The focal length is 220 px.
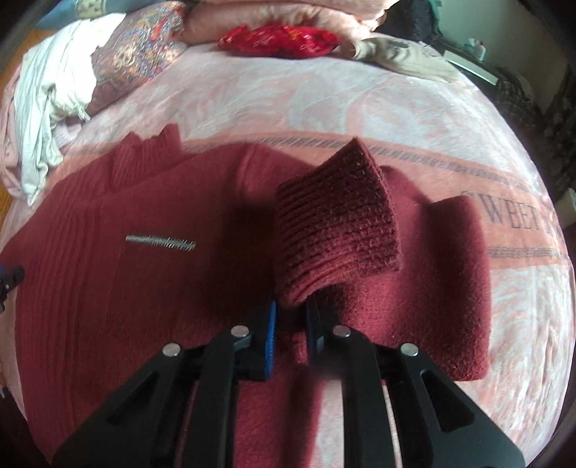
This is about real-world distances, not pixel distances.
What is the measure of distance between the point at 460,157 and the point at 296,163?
0.223m

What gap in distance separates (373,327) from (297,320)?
47mm

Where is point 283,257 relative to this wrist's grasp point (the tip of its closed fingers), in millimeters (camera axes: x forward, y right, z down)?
(-20, -4, -26)

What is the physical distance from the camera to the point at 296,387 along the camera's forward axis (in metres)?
0.114

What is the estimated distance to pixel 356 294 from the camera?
11.7cm

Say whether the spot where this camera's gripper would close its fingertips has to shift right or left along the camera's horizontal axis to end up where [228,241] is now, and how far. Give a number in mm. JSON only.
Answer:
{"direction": "left", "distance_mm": 46}

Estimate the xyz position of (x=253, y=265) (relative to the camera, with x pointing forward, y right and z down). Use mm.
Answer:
(150, -25, 20)

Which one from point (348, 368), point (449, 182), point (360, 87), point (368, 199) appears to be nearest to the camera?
point (348, 368)

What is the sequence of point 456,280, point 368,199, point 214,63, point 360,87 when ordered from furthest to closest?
1. point 214,63
2. point 360,87
3. point 456,280
4. point 368,199

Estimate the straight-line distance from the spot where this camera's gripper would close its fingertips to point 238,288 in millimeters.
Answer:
39

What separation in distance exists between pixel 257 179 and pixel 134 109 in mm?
379

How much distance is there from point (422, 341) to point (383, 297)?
4.2cm

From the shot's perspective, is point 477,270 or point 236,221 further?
point 236,221

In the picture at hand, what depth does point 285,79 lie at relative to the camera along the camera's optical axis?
0.294 m

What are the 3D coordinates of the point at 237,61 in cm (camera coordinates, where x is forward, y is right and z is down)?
(35.6, -11.1, -37.5)

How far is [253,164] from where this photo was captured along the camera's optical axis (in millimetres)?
177

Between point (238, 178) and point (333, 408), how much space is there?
0.191 metres

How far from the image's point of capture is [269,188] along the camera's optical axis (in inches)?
6.81

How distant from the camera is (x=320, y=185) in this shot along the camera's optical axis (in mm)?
107

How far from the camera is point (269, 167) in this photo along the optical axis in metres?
0.180

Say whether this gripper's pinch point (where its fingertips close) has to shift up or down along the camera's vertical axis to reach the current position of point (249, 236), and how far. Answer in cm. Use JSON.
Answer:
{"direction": "up", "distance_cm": 3.6}

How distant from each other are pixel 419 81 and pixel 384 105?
0.187 m

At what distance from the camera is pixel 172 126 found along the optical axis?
21.6cm

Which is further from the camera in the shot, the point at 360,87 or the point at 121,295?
the point at 360,87

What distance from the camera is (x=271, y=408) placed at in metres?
0.109

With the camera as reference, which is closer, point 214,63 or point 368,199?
point 368,199

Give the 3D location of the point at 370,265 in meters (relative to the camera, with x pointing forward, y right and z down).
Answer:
(0.091, 0.035, 0.013)
